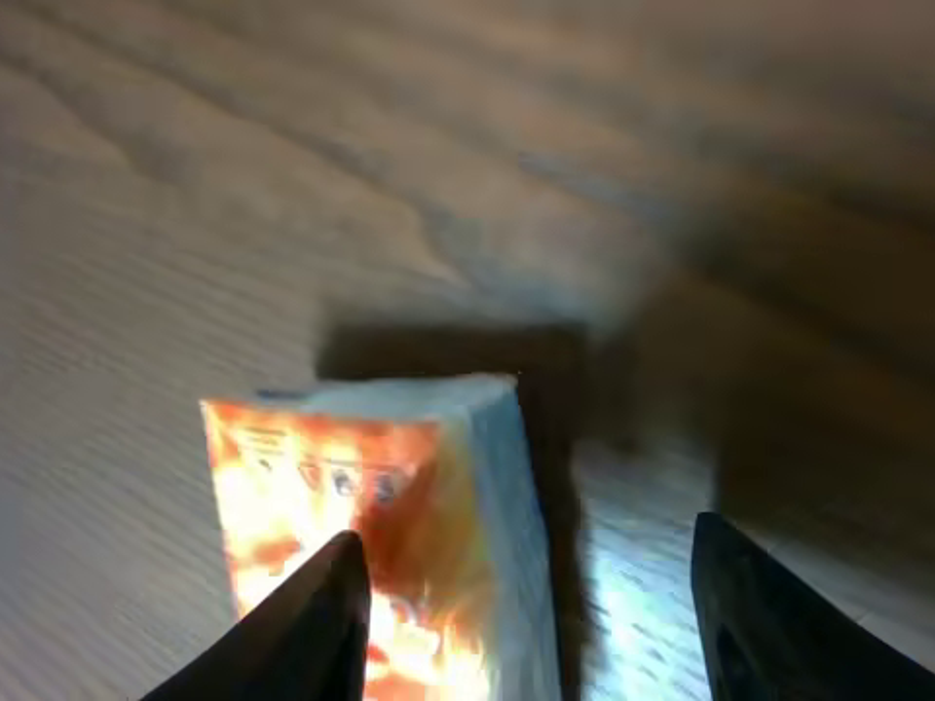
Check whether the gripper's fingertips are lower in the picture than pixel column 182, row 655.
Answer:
No.
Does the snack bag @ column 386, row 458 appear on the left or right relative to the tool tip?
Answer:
Left, no doubt.
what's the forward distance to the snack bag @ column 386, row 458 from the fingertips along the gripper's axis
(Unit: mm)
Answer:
Roughly 7 millimeters.
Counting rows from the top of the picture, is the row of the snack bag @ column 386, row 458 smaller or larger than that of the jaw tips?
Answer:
The row number is smaller for the snack bag @ column 386, row 458.
